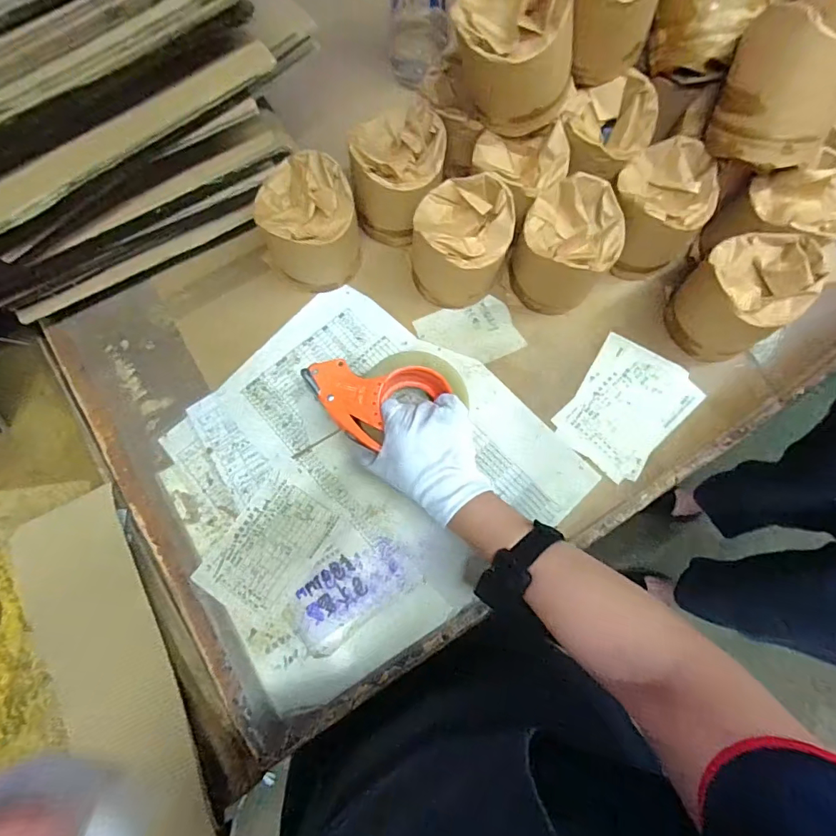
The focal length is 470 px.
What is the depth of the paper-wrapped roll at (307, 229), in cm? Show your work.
Endpoints: (312, 150), (313, 291)
True size ≈ 15.7 cm
Size in the image = √((313 - 312)² + (291 - 150)²) = 141 px
Depth = focal length × true size / size in the image = 470 × 15.7 / 141 = 52.3 cm
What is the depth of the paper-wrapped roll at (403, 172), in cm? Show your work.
Endpoints: (396, 108), (396, 246)
True size ≈ 15.9 cm
Size in the image = 246 - 108 = 138 px
Depth = focal length × true size / size in the image = 470 × 15.9 / 138 = 54.2 cm
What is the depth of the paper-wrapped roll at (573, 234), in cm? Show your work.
Endpoints: (566, 176), (566, 313)
True size ≈ 15.0 cm
Size in the image = 313 - 176 = 137 px
Depth = focal length × true size / size in the image = 470 × 15.0 / 137 = 51.5 cm
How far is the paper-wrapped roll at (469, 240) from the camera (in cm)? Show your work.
Endpoints: (461, 177), (461, 308)
True size ≈ 14.5 cm
Size in the image = 308 - 177 = 131 px
Depth = focal length × true size / size in the image = 470 × 14.5 / 131 = 52.0 cm
